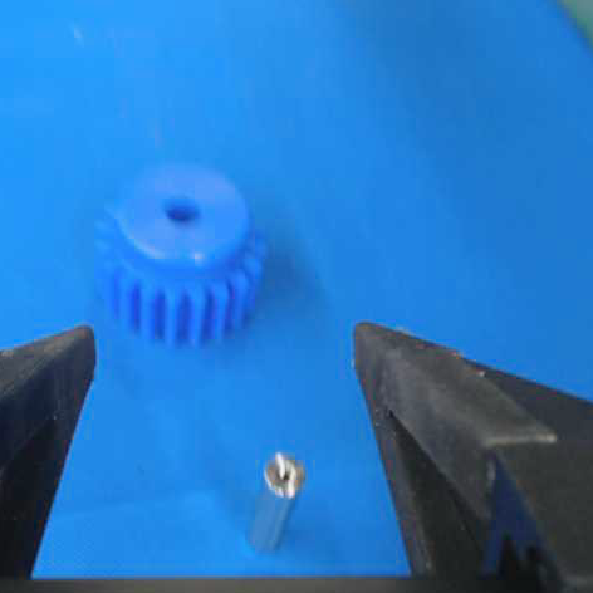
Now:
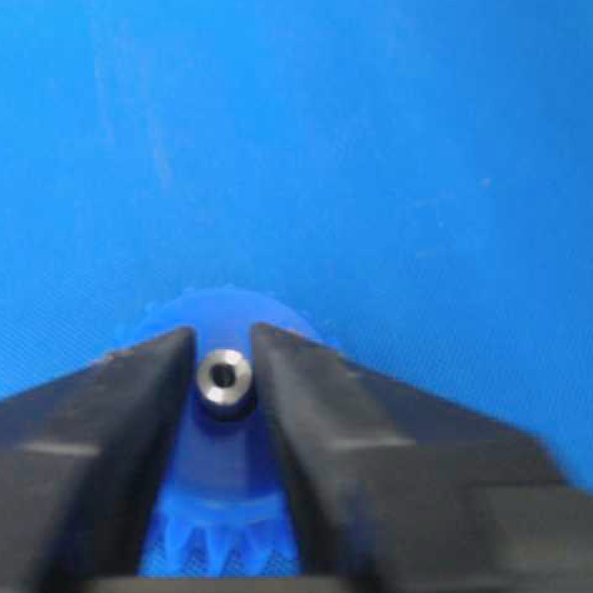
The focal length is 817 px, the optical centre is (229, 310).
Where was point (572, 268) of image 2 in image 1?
[414, 208]
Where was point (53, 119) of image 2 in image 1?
[91, 106]
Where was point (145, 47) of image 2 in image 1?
[153, 72]
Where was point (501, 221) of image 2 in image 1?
[372, 180]
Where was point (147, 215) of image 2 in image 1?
[146, 160]
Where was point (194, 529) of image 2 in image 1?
[158, 287]
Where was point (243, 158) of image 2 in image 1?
[209, 135]
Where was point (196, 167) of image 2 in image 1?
[179, 138]
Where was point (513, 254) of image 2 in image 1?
[377, 198]
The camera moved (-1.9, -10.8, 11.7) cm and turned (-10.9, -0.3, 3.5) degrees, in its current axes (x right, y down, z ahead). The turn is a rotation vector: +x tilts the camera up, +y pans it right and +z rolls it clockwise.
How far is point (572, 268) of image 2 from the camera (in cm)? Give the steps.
Match in image 1: (414, 208)
Lens distortion: small
Corrected for the turn = (414, 208) rotated by (10.9, 0.3, -3.5) degrees = (415, 32)
Shift in y = 32 - 268 = -236 px
Pixels from centre = 32 - 310 = -278 px
Depth = (focal length * move down - pixels from centre * move ahead) / shift = (817 * (-10.8) - (-278) * 11.7) / (-236) = (-8823.6 - (-3252.6)) / (-236) = -5571 / (-236) = 23.6 cm
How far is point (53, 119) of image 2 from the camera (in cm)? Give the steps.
Match in image 1: (91, 106)
Lens distortion: small
Corrected for the turn = (91, 106) rotated by (10.9, 0.3, -3.5) degrees = (68, -60)
Shift in y = -60 - 119 = -179 px
Pixels from centre = -60 - 310 = -370 px
Depth = (focal length * move down - pixels from centre * move ahead) / shift = (817 * (-10.8) - (-370) * 11.7) / (-179) = (-8823.6 - (-4329)) / (-179) = -4494.6 / (-179) = 25.1 cm
